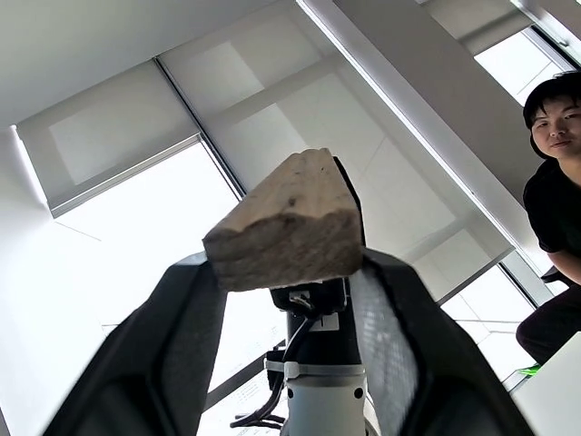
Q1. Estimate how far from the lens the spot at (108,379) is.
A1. 51mm

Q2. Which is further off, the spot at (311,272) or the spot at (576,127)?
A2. The spot at (576,127)

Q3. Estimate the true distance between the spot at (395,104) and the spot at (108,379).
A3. 1896mm

